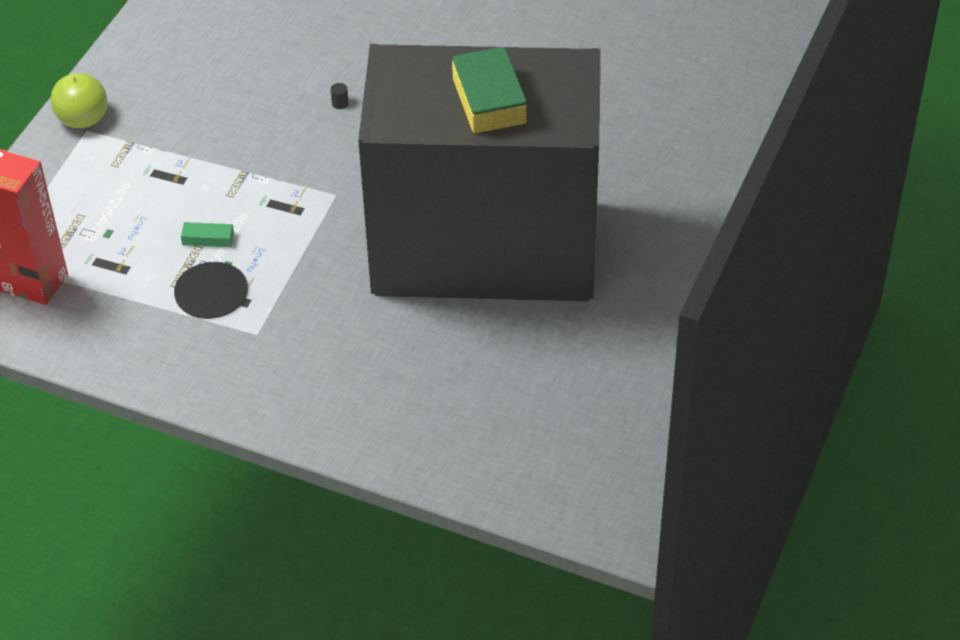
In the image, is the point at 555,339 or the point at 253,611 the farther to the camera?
the point at 253,611

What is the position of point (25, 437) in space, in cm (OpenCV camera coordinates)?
(-78.5, 20.3, 362.1)

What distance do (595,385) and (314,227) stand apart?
46.3 centimetres

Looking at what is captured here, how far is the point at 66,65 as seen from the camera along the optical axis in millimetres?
4239

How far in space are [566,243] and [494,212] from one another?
0.106m

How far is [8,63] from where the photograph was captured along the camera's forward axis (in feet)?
13.928

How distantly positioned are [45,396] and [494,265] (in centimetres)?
127.3

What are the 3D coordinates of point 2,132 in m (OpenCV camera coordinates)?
(-0.938, -0.368, 4.115)

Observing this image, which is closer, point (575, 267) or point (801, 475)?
point (575, 267)

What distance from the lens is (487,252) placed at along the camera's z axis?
2.677 m

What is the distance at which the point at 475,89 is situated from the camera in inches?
100.08

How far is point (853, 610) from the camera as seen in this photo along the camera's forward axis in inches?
132.54

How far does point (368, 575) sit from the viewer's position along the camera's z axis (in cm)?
342.4

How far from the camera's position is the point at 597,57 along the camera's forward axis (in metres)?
2.631

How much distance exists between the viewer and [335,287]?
9.063 ft

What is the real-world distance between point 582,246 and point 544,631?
90.9 cm

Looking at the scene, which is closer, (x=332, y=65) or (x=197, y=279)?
(x=197, y=279)
